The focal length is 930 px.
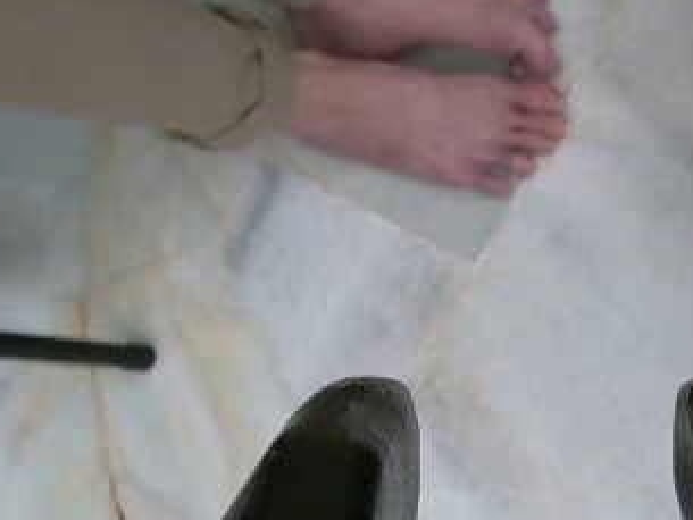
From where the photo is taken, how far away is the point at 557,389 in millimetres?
657

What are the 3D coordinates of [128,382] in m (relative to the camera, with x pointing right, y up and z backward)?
(-0.180, -0.104, -0.810)

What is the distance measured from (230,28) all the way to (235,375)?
0.944ft

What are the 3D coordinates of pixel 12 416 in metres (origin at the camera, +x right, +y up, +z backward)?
(-0.288, -0.138, -0.854)

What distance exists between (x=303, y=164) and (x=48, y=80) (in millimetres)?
301

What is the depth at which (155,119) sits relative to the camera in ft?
1.92

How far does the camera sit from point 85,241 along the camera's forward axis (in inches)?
33.49

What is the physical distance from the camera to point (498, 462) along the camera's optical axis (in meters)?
0.66

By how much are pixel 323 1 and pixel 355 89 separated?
0.07 metres

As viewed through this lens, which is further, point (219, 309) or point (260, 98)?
point (219, 309)

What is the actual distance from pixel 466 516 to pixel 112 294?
364 mm

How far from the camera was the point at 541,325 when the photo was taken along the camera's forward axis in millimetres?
672

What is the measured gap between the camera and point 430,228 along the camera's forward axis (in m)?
0.72

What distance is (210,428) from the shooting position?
0.77m

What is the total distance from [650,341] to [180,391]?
38.4 centimetres

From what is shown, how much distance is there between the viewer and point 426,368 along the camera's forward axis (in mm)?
700

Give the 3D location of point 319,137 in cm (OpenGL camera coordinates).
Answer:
(-1.8, 9.1, -71.5)

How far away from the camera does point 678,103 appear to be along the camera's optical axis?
0.67 meters

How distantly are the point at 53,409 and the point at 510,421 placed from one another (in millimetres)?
406
